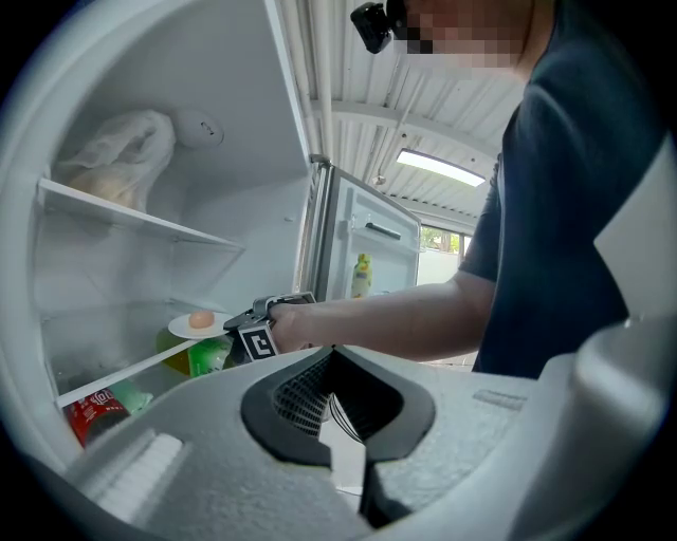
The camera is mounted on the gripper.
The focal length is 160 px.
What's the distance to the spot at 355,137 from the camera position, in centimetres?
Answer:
176.6
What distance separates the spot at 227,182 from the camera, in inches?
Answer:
15.2
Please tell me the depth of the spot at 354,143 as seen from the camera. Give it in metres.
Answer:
1.867
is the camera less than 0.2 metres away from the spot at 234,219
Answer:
no
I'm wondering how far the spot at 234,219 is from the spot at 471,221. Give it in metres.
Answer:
4.546
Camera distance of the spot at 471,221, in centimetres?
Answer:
310.5
